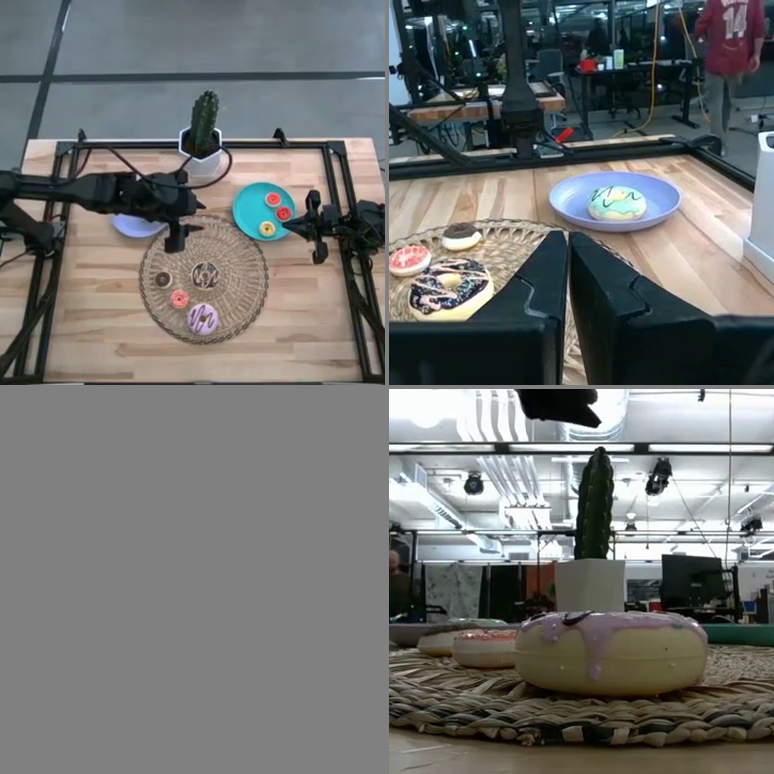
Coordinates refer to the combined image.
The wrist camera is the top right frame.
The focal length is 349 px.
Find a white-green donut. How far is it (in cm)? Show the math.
Location: (616, 201)
Endpoints: (589, 203), (644, 203)
Size in pixels = 644 - 589 = 55 px
Physical size ≈ 7.8 cm
Distance from the camera = focal length * physical size / size in pixels = 349 * 7.8 / 55 = 49.5 cm
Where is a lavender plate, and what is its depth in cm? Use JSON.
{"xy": [562, 198], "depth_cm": 56.2}
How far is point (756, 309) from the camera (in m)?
0.322
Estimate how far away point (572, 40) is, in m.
3.877
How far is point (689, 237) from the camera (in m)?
0.448
